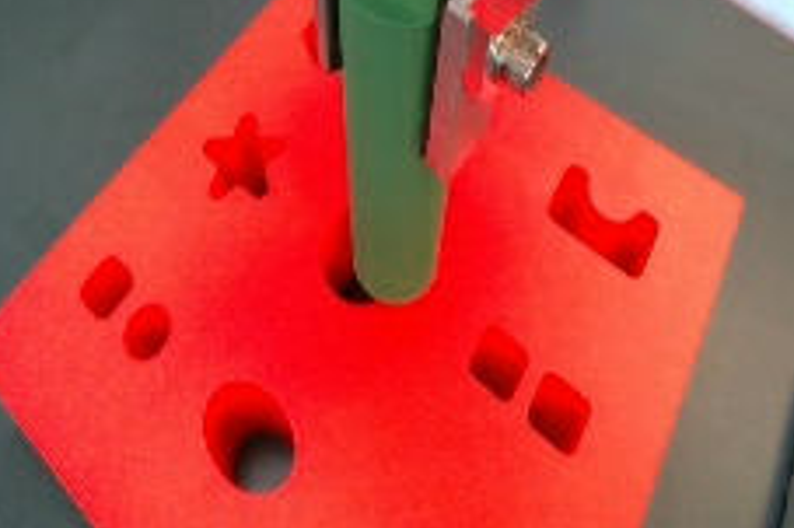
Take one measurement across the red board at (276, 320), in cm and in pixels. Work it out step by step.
Physical span ~ 23.6 cm
Edge pixels: (71, 232), (656, 483)
Span in the image = sqrt((656 - 71)**2 + (483 - 232)**2) = 637 px
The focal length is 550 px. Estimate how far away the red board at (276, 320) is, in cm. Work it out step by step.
Depth = focal length * physical span / span in the image = 550 * 23.6 / 637 = 20.4 cm
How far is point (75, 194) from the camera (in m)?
0.300
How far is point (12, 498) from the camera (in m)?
0.234
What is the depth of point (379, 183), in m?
0.151
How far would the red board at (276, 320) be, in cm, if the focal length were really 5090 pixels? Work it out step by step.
Depth = focal length * physical span / span in the image = 5090 * 23.6 / 637 = 188.6 cm
